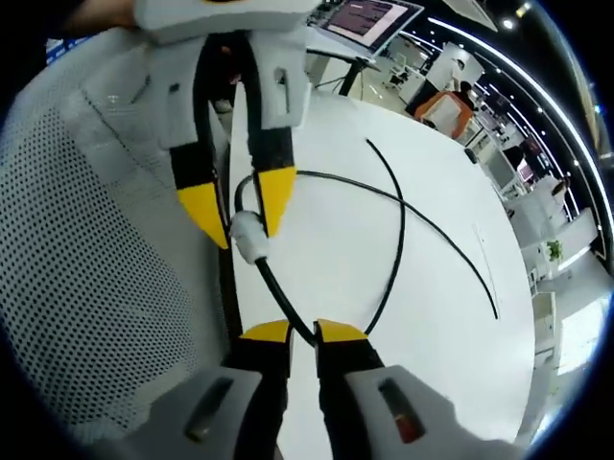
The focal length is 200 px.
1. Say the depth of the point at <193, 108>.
73 mm
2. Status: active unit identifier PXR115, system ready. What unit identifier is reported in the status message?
The reported unit identifier is PXR115.
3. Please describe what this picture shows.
A wide-angle view shows two grippers with yellow tips at a black cable bearing a pale fitting, above a white table in a room with desks and seated people in the background.
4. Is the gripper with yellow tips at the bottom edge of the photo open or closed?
The gripper at the bottom edge is nearly closed, with its yellow tips close together around the black cable.
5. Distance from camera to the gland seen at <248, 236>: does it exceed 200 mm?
No
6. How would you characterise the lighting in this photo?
The scene is brightly lit, with glowing ceiling light strips visible and a very bright white tabletop.
